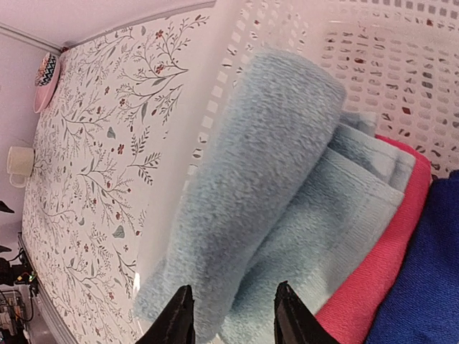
Determine whether the gripper is lined up with the aqua towel at pixel x=281, y=118 to a tolerance of 4 cm.
A. No
B. Yes
=> A
Does the TCP fall short of the aqua towel at pixel x=281, y=118 after 2 cm along its heading?
A. No
B. Yes
=> B
